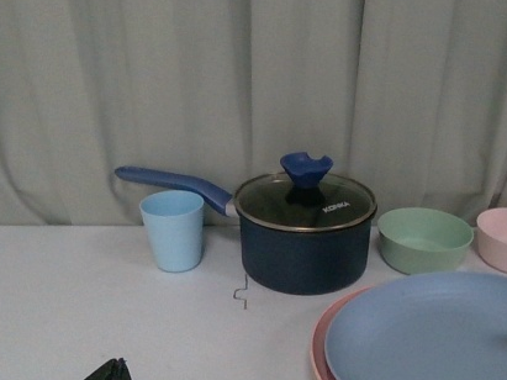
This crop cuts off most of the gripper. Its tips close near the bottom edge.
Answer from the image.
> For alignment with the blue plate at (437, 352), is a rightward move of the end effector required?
Yes.
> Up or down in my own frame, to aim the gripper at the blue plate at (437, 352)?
down
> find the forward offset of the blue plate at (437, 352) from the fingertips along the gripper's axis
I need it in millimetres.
272
